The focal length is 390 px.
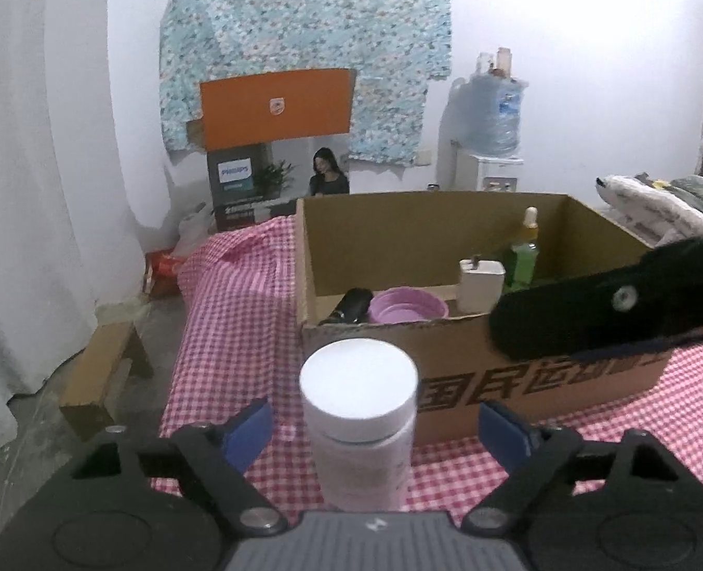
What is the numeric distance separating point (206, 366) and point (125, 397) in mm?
795

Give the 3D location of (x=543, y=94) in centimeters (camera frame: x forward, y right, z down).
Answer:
(172.5, 98.8, -103.4)

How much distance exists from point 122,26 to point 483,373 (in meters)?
1.604

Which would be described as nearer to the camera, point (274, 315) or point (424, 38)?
point (274, 315)

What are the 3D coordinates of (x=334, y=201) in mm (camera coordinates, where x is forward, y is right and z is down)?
(385, -17, -83)

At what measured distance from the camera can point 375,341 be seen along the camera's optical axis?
0.620ft

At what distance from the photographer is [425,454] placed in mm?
247

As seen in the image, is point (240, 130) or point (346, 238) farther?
point (240, 130)

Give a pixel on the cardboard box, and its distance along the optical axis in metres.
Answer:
(475, 355), 0.212 metres

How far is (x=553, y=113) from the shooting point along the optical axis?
5.838 ft

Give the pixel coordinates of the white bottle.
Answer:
(358, 417)

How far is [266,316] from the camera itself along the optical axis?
1.298 ft

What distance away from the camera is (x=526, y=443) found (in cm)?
9.4

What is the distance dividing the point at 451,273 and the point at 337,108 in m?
0.867

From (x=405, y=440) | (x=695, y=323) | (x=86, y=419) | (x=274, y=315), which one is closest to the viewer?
(x=695, y=323)

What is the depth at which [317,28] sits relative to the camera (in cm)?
150.4

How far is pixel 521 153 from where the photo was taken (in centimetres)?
189.3

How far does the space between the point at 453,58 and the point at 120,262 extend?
170.8 centimetres

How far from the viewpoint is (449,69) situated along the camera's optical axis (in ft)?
5.428
